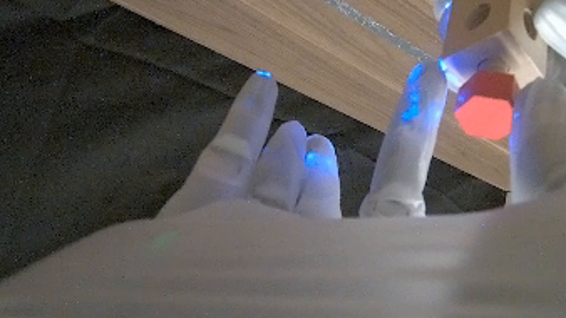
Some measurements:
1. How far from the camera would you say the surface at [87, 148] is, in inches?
21.8 in
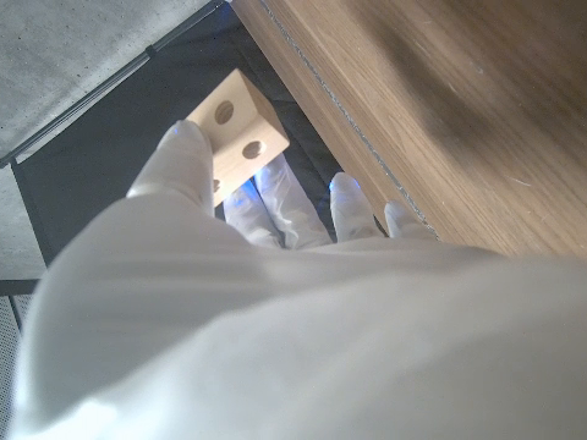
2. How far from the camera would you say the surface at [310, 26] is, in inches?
12.4 in
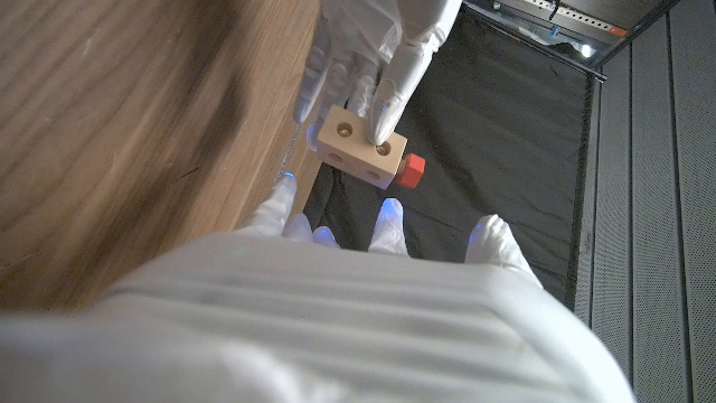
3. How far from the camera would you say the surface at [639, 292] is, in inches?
43.4 in
